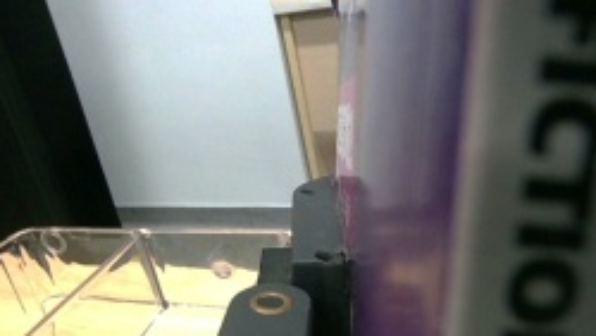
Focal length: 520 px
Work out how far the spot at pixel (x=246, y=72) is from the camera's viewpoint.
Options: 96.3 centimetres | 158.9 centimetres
158.9 centimetres
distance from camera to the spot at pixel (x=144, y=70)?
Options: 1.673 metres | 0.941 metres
1.673 metres
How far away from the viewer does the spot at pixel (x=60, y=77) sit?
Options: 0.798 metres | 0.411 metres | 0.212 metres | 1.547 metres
1.547 metres
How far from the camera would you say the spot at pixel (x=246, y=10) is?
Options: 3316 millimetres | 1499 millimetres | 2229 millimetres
1499 millimetres
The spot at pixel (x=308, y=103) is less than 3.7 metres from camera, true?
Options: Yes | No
Yes
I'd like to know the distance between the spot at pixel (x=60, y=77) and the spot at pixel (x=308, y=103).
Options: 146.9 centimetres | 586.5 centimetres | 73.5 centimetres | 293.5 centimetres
73.5 centimetres
